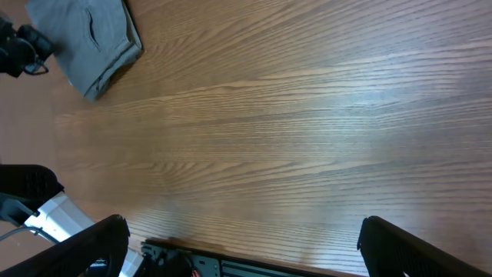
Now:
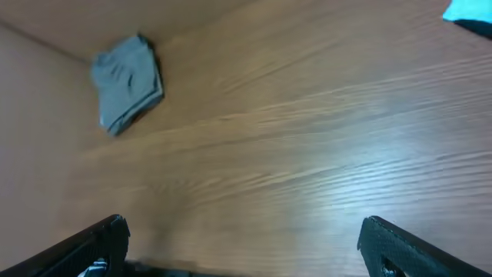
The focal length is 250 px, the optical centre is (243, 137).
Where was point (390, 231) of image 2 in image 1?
on the gripper
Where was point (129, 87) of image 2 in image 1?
[94, 39]
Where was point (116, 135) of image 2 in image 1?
[96, 99]
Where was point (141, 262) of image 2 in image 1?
[166, 241]
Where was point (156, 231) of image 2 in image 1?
[172, 212]
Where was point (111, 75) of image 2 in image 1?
[64, 18]
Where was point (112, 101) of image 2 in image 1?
[77, 57]
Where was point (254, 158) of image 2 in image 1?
[276, 142]
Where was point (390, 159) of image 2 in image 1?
[452, 159]
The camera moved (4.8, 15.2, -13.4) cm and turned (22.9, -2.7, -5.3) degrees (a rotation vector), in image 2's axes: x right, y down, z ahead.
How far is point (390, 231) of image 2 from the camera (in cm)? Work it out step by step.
Match in image 1: it moves with the camera, so can't triangulate
Depth ≈ 7.7 cm
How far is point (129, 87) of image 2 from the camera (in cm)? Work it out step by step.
Match in image 1: (94, 39)
Lens distortion: small
Corrected for the turn = (94, 39) rotated by (-22.9, 2.7, 5.3) degrees = (124, 133)
Shift in y = 133 − 87 = 46 px
Pixels from centre = 133 − 137 = -4 px
Depth = (focal length × move down − pixels from centre × move ahead) / shift = (250 × 15.2 − (-4) × (-13.4)) / 46 = (3800 − 53.6) / 46 = 3746.4 / 46 = 81.4 cm
